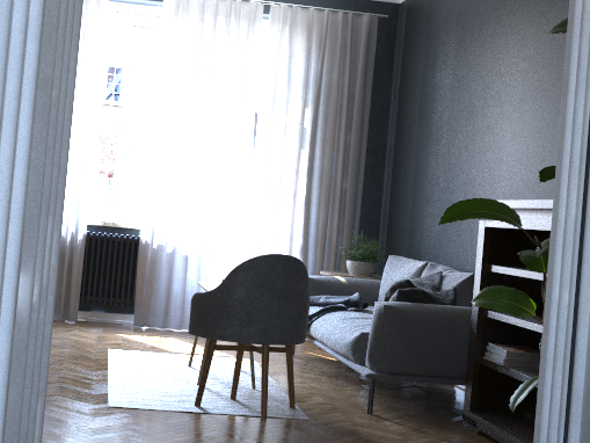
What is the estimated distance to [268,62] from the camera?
857 cm

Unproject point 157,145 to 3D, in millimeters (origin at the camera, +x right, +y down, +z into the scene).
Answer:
(-1137, -626, 8408)

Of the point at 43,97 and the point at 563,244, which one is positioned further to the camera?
the point at 563,244

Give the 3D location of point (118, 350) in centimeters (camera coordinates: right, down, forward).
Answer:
(-119, 87, 690)

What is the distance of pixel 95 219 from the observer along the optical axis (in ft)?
27.8

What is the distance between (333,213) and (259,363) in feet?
6.77

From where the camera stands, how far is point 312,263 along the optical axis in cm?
867

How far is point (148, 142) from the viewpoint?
841cm

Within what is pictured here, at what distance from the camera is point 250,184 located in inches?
337

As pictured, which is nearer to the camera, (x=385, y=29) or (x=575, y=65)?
(x=575, y=65)

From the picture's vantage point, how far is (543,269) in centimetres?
320

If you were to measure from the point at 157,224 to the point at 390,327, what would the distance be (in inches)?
134

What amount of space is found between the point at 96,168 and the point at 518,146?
398 centimetres

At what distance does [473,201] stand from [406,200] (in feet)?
16.1

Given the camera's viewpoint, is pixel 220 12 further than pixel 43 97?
Yes

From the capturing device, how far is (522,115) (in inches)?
240

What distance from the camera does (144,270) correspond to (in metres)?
8.42

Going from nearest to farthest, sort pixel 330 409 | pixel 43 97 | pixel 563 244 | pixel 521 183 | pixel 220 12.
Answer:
pixel 43 97 < pixel 563 244 < pixel 330 409 < pixel 521 183 < pixel 220 12

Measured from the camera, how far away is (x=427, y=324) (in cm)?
544

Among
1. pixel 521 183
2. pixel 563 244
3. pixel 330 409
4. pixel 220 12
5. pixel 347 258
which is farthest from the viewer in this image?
pixel 220 12

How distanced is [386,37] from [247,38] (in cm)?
127

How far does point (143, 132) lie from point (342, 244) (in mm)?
1955

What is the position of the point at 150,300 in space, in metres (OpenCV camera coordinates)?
(-1.19, 0.65, 8.42)
